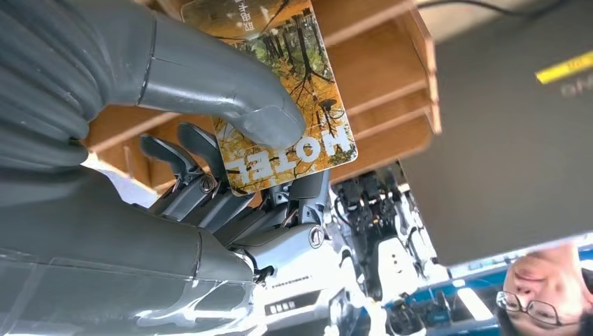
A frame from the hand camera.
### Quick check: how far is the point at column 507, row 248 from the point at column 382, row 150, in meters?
0.126 m

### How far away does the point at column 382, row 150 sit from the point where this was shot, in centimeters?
22.7 cm

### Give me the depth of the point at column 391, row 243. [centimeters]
207.6 cm

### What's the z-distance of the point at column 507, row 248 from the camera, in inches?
9.2 in

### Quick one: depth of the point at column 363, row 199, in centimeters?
224.3 cm

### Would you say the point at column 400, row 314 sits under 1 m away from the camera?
No

